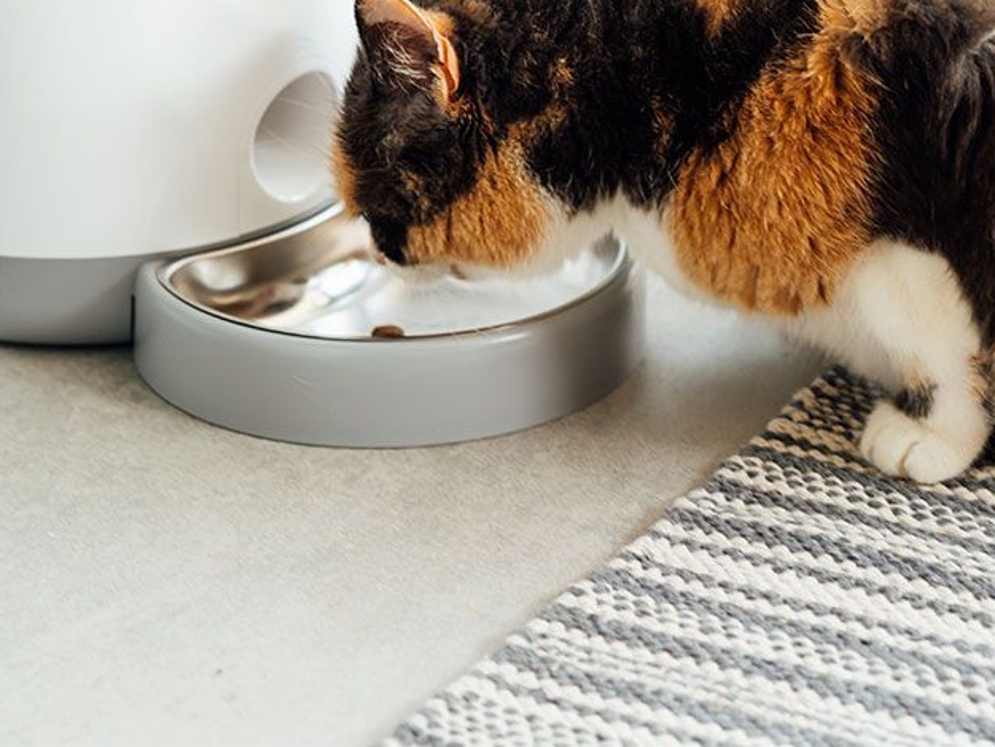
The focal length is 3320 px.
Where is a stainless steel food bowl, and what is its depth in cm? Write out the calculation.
Position in the image: (379, 341)
Edges: (134, 333), (639, 348)
Apparent size = √((639 - 134)² + (348 - 333)²) = 505 px
Physical size ≈ 16.0 cm
Distance = focal length · physical size / apparent size = 3320 · 16.0 / 505 = 105.2 cm
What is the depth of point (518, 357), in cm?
104.3
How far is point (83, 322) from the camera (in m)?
1.082
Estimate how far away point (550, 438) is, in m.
1.051
